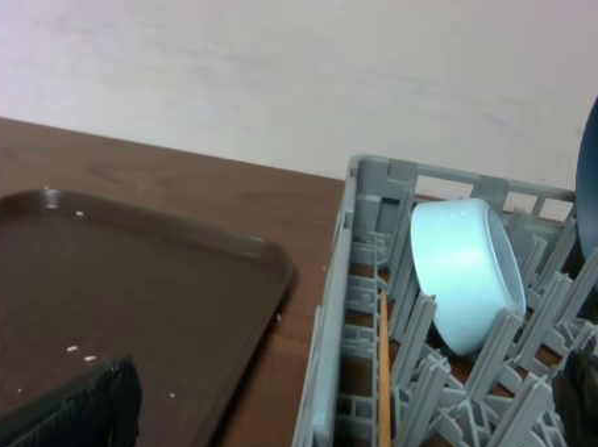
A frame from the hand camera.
Relative to my fingertips, how far to the side is the brown serving tray near (74, 276) (cm)?
Left: 22.3 centimeters.
Relative to my fingertips, how far to the side is the chopstick near (385, 442) (cm)?
Right: 2.5 centimeters.
How deep is the brown serving tray near (74, 276) relative to the fingertips, in the gripper's pointing direction (cm)?
~23.3 centimeters.
